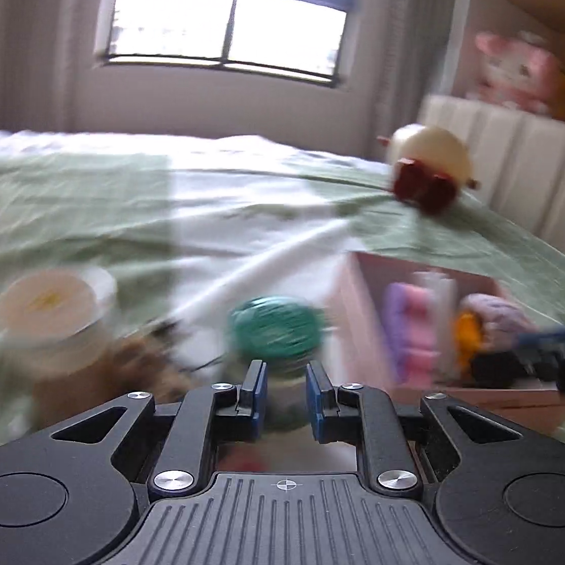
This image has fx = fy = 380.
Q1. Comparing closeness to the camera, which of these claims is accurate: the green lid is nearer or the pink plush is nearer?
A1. the green lid is nearer

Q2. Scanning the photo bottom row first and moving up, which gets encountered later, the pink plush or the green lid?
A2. the pink plush

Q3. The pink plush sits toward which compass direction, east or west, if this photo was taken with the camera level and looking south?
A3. west

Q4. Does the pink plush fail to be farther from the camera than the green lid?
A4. no

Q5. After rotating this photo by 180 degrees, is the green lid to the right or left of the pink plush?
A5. right

